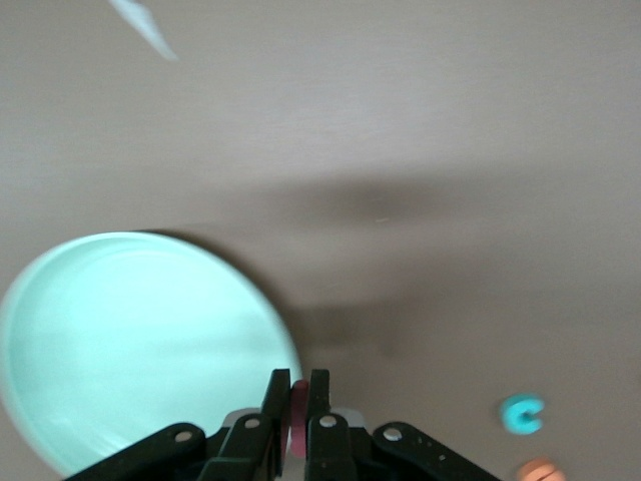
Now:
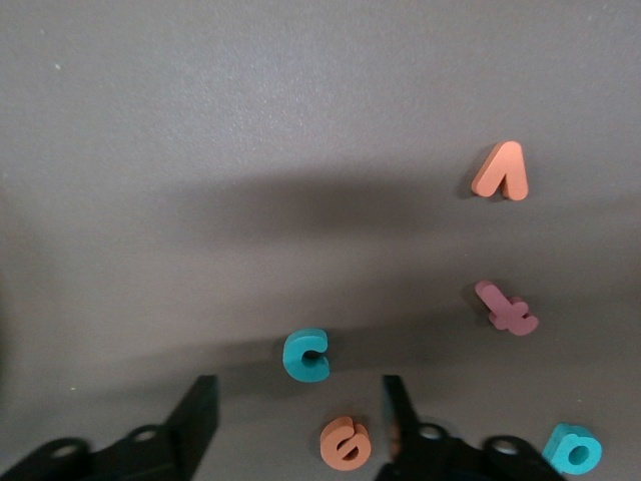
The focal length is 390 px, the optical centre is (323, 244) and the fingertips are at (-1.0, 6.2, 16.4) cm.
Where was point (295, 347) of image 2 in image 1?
[517, 409]
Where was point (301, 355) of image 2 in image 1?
[520, 413]
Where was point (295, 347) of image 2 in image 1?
[517, 409]
